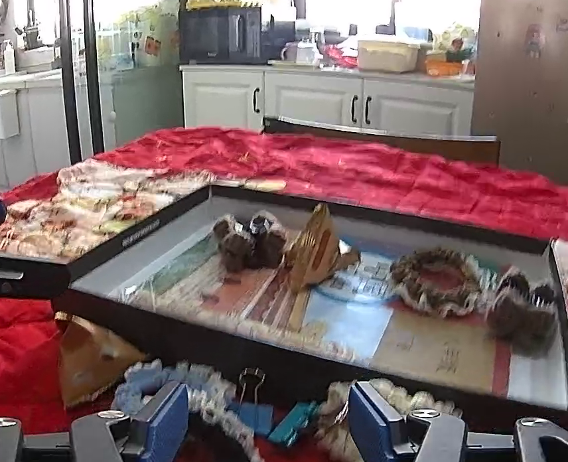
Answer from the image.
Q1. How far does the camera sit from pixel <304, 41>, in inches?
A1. 86.4 inches.

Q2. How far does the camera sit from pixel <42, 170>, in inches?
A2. 105.8 inches.

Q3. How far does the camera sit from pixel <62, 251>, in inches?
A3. 16.9 inches.

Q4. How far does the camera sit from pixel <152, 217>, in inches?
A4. 15.7 inches.

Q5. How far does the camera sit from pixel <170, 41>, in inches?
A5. 90.2 inches.

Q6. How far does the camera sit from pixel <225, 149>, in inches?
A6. 29.1 inches.

